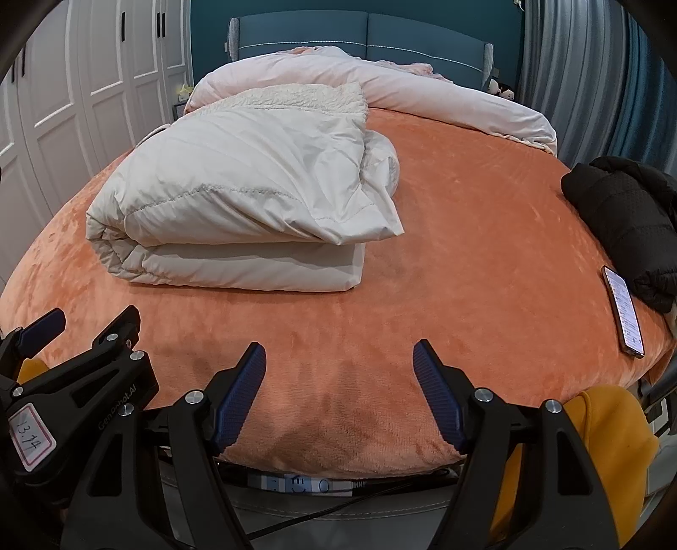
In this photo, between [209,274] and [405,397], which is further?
[209,274]

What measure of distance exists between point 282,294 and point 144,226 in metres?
0.126

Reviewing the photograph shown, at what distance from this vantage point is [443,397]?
0.264 ft

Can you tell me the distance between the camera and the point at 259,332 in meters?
0.191

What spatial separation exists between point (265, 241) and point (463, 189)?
357mm

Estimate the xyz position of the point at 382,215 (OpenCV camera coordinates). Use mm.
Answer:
(31, -40, 173)

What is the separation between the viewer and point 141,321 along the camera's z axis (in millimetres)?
184

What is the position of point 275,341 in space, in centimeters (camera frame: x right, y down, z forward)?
(-4.5, 5.0, 18.7)

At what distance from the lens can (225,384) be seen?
0.263 feet

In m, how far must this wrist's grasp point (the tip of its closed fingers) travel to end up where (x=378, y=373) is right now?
0.062

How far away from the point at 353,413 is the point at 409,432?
1.59 inches

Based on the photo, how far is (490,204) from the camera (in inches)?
14.13

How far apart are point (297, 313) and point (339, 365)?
55 millimetres

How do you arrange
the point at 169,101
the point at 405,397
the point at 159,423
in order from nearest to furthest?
the point at 159,423, the point at 405,397, the point at 169,101

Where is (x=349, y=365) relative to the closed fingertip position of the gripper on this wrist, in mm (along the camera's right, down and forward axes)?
(8, 28, 48)

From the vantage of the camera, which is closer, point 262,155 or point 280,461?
point 280,461

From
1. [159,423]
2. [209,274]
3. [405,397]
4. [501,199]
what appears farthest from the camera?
[501,199]

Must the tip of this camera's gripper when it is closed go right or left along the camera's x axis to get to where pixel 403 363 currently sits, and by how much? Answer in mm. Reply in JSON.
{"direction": "right", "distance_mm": 48}

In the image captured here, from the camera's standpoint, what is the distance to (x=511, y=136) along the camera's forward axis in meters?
0.835

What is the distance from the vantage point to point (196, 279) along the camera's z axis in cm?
19.5

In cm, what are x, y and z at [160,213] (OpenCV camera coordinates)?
(-11.8, -4.1, 14.2)

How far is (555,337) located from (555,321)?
2.2 centimetres

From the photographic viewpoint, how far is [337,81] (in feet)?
2.581

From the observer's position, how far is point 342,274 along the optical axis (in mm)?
208

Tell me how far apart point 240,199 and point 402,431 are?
0.180m

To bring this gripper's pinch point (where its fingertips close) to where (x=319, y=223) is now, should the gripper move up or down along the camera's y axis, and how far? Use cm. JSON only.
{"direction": "up", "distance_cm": 6.8}

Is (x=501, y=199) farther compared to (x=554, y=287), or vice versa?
(x=501, y=199)
